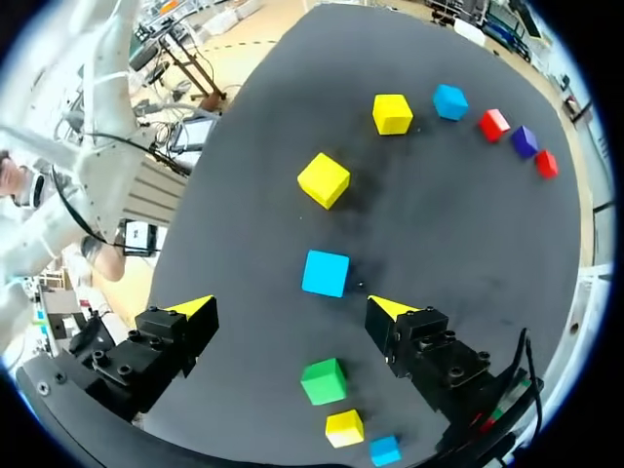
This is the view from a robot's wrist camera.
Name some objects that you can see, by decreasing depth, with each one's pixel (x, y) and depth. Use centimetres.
1. yellow cube: [323, 179]; 15.4 cm
2. yellow cube: [392, 114]; 15.2 cm
3. blue cube: [449, 101]; 14.3 cm
4. blue cube: [325, 273]; 14.3 cm
5. green cube: [324, 381]; 12.8 cm

